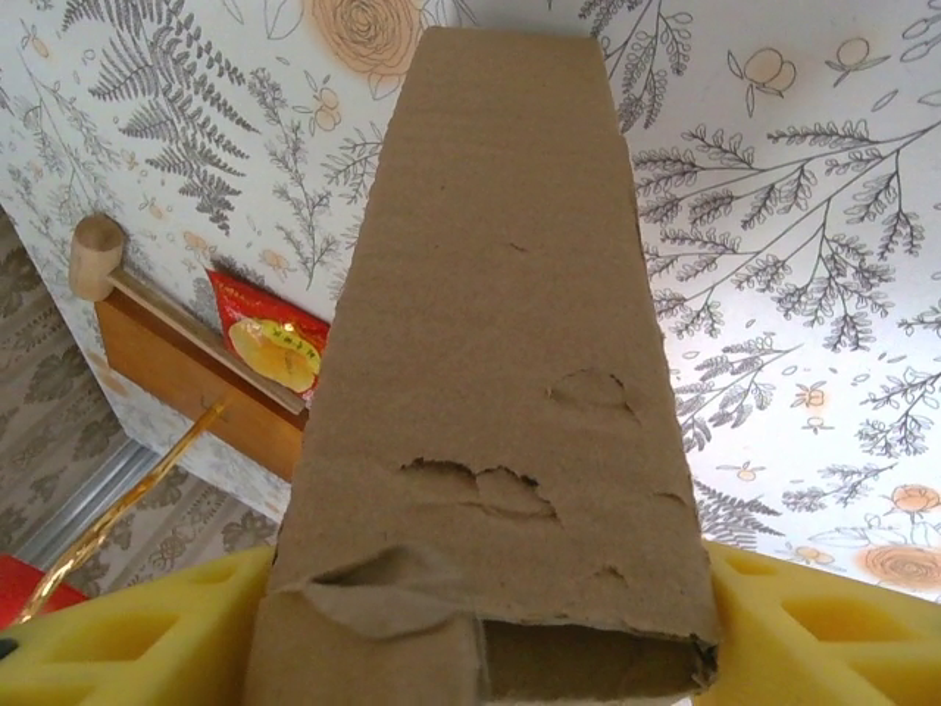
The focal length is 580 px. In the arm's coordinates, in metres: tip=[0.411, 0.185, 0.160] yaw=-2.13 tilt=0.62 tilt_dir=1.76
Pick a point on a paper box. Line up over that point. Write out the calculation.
Paper box: pixel (491, 474)
Spot straight below the gripper: (687, 154)
Error right in the picture: about 0.001 m
Error up in the picture: about 0.027 m (measured in the arm's xy plane; from this camera angle, the point appears below the landing spot)
Picture right, in the arm's axes = (cos(yaw), sin(yaw)) = (cos(-2.13), sin(-2.13)) = (-0.531, -0.848)
Picture up, in the arm's axes = (-sin(yaw), cos(yaw)) = (0.848, -0.531)
Move = error right * picture right + error up * picture up = 0.001 * (-0.531, -0.848) + 0.027 * (0.848, -0.531) = (0.022, -0.015) m
Goal = tip + move = (0.411, 0.185) + (0.022, -0.015) = (0.433, 0.170) m
Distance to move = sqrt(0.022^2 + (-0.015)^2) = 0.027 m
Lined up already (within 0.02 m)? 0.027 >= 0.02, so no
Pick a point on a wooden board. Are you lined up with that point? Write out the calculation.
Wooden board: pixel (144, 349)
Spot straight below the gripper: (687, 154)
Error right in the picture: about -0.341 m
Error up in the picture: about -0.223 m
Picture right, in the arm's axes = (cos(yaw), sin(yaw)) = (cos(-2.13), sin(-2.13)) = (-0.531, -0.848)
Picture up, in the arm's axes = (-sin(yaw), cos(yaw)) = (0.848, -0.531)
Move = error right * picture right + error up * picture up = -0.341 * (-0.531, -0.848) + (-0.223) * (0.848, -0.531) = (-0.008, 0.408) m
Goal = tip + move = (0.411, 0.185) + (-0.008, 0.408) = (0.403, 0.593) m
Distance to move = sqrt((-0.008)^2 + 0.408^2) = 0.408 m
Lined up (within 0.02 m)? 0.408 >= 0.02, so no
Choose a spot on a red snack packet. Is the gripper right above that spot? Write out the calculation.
Red snack packet: pixel (275, 337)
Spot straight below the gripper: (687, 154)
Error right in the picture: about -0.201 m
Error up in the picture: about -0.156 m
Picture right, in the arm's axes = (cos(yaw), sin(yaw)) = (cos(-2.13), sin(-2.13)) = (-0.531, -0.848)
Picture up, in the arm's axes = (-sin(yaw), cos(yaw)) = (0.848, -0.531)
Move = error right * picture right + error up * picture up = -0.201 * (-0.531, -0.848) + (-0.156) * (0.848, -0.531) = (-0.026, 0.253) m
Goal = tip + move = (0.411, 0.185) + (-0.026, 0.253) = (0.385, 0.438) m
Distance to move = sqrt((-0.026)^2 + 0.253^2) = 0.254 m
Lined up (within 0.02 m)? 0.254 >= 0.02, so no
